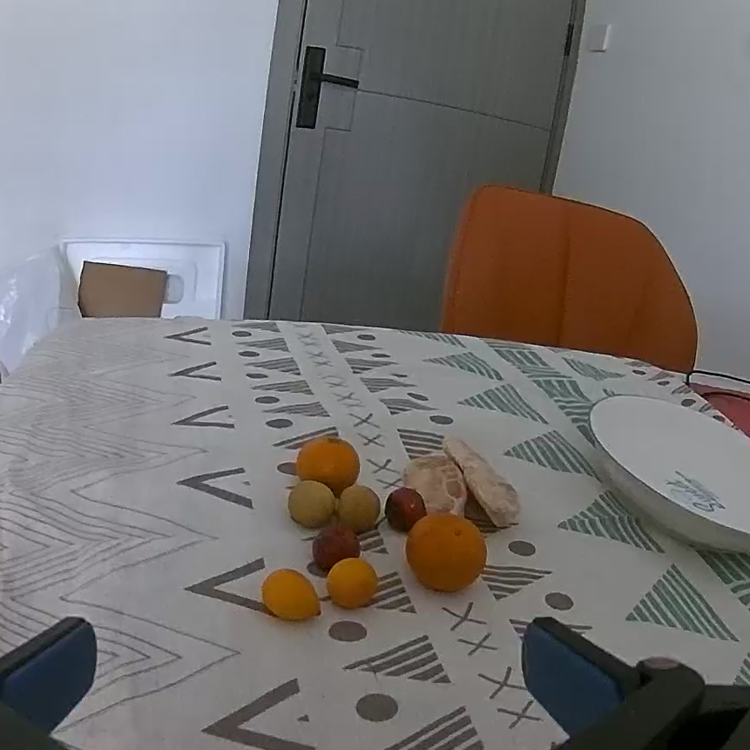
| gripper opening for the small orange fruit @ (447, 554) | 43 mm |
| closer one (the white plate @ (703, 479), the red fruit @ (403, 503)) | the red fruit |
